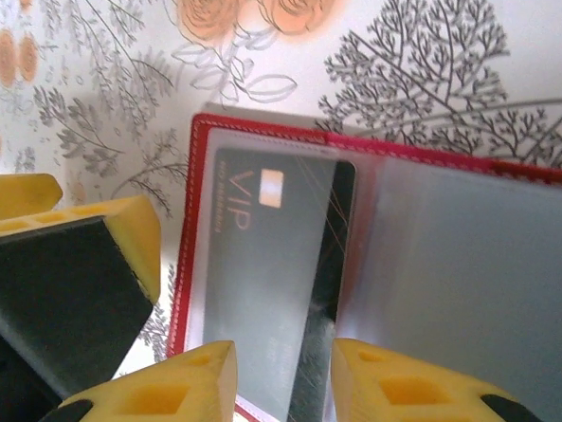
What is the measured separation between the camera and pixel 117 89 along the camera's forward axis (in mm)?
177

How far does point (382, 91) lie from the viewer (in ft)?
0.326

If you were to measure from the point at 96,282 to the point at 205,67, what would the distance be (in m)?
0.085

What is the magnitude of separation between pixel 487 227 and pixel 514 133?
2.2 centimetres

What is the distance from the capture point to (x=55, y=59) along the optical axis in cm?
21.5

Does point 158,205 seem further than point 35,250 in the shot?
Yes

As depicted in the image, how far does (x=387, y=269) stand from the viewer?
0.102 m

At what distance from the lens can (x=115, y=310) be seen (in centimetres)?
11.1

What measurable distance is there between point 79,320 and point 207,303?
52 millimetres

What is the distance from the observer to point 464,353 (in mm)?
92

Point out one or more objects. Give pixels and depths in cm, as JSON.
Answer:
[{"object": "red card holder", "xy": [184, 245], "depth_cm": 15.3}, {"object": "dark VIP credit card", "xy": [268, 273], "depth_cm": 12.4}]

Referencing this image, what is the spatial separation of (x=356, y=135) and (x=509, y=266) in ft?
0.166

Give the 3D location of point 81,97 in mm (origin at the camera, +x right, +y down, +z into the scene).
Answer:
(-108, -62, 200)

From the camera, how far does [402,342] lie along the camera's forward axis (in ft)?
0.334

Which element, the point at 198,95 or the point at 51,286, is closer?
the point at 51,286

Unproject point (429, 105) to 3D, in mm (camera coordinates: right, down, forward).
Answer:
(37, -26, 92)

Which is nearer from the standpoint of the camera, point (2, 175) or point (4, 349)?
point (4, 349)

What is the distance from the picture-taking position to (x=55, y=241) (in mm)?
96
